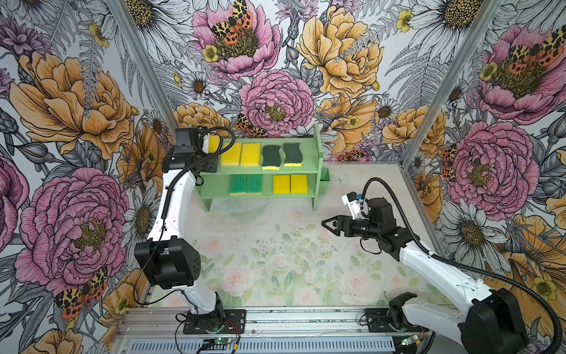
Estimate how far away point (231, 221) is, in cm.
101.7
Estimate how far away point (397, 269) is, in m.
0.87
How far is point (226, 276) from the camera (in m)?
0.85
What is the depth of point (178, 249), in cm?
43.9
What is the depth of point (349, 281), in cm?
84.2
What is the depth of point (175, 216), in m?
0.48
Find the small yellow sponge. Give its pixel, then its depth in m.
(281, 182), 0.960 m
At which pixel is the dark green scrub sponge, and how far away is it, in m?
(293, 158), 0.846 m
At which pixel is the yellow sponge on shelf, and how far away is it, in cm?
(299, 182), 96.2 cm
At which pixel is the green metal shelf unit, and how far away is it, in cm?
(251, 168), 83.4 cm
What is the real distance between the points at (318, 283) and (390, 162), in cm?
82.3
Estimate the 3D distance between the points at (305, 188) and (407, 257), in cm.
47.5
